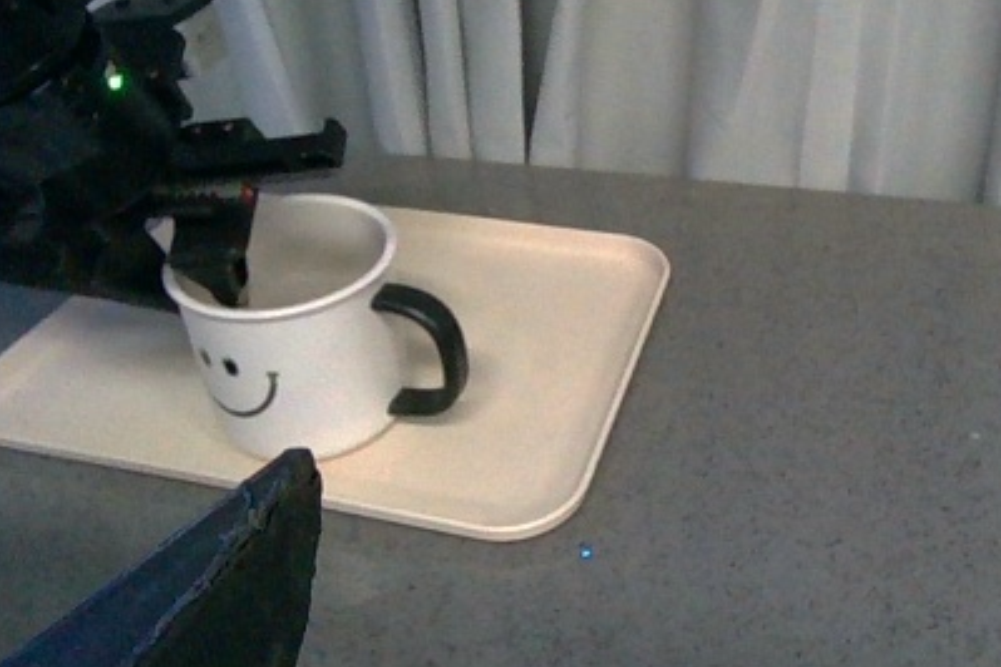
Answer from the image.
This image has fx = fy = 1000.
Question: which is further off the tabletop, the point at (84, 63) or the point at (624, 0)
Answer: The point at (84, 63).

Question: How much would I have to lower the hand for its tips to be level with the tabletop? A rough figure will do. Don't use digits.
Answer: Two hundred forty-one millimetres.

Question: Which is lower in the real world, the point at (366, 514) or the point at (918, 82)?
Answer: The point at (366, 514).

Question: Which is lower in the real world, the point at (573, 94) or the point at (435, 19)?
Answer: The point at (573, 94).

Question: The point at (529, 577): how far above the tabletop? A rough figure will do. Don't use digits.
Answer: Zero millimetres.

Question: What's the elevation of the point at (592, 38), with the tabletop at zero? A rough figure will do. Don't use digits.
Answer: Ninety-five millimetres.

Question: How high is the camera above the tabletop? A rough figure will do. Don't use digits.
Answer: Three hundred thirteen millimetres.

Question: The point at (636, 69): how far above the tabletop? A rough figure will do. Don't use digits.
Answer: Seventy-two millimetres.

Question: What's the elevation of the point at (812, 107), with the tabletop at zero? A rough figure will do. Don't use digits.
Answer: Sixty-seven millimetres.

